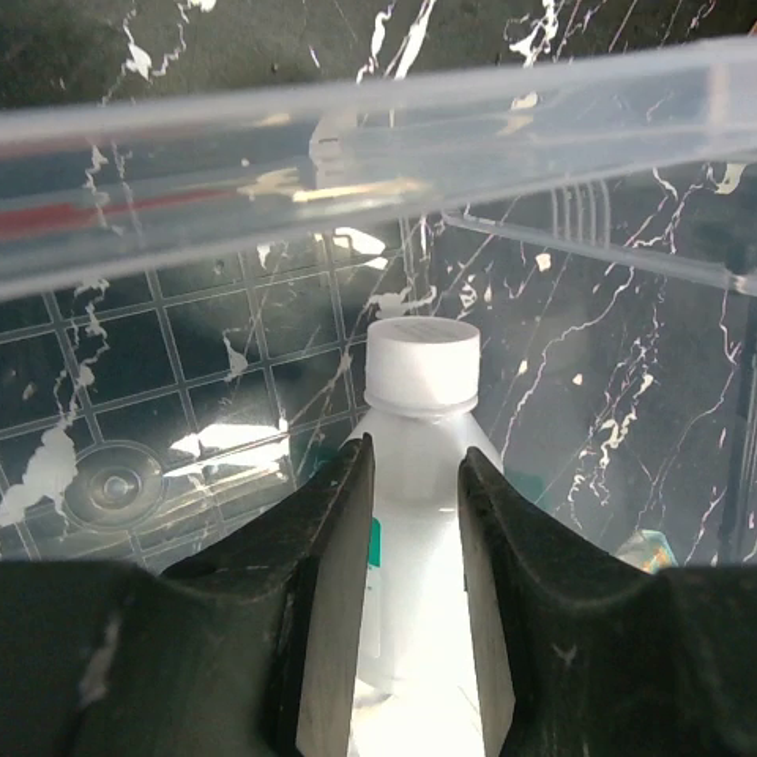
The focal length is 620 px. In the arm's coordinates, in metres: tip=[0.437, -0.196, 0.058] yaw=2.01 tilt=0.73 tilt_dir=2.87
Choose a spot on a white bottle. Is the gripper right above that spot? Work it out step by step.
White bottle: pixel (421, 355)
Going straight down, the gripper lands at: (411, 459)
Gap right in the image ≈ 0.004 m
Gap up in the image ≈ 0.025 m
Image right, in the arm's axes = (cos(yaw), sin(yaw)) = (cos(2.01), sin(2.01)) = (-0.425, 0.905)
Image up, in the arm's axes = (-sin(yaw), cos(yaw)) = (-0.905, -0.425)
Move = gap right * image right + gap up * image up = 0.004 * (-0.425, 0.905) + 0.025 * (-0.905, -0.425) = (-0.024, -0.007) m
New position = tip + move = (0.437, -0.196) + (-0.024, -0.007) = (0.413, -0.203) m
Distance to move = sqrt((-0.024)^2 + (-0.007)^2) = 0.025 m
Lined up (within 0.02 m)? 0.025 >= 0.02, so no
